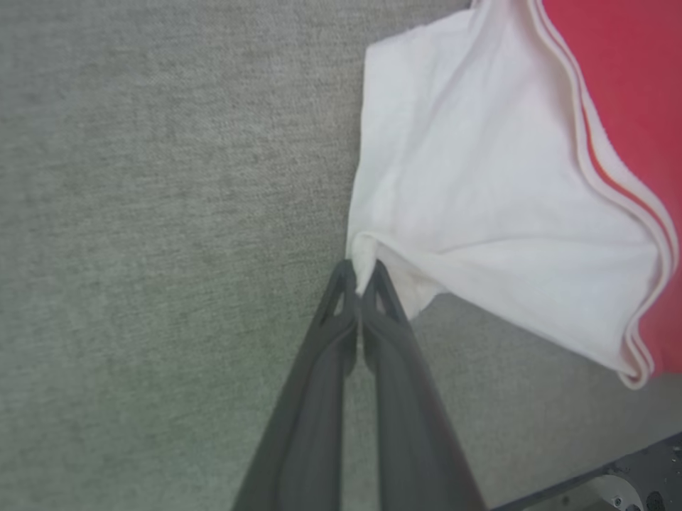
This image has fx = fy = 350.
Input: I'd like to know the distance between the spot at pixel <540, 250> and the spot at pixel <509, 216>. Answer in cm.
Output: About 1.7 centimeters
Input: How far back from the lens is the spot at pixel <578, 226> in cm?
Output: About 11.8 centimeters
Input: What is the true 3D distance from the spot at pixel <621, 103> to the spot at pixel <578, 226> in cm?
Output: About 5.4 centimeters
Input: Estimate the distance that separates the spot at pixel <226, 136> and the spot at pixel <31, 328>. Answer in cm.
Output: About 7.9 centimeters
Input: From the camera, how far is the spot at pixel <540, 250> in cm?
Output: About 11.7 centimeters
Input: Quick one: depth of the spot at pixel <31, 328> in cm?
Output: About 10.4 centimeters
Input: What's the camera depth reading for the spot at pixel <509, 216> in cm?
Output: About 11.6 centimeters
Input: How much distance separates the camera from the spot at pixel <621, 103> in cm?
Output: About 12.1 centimeters
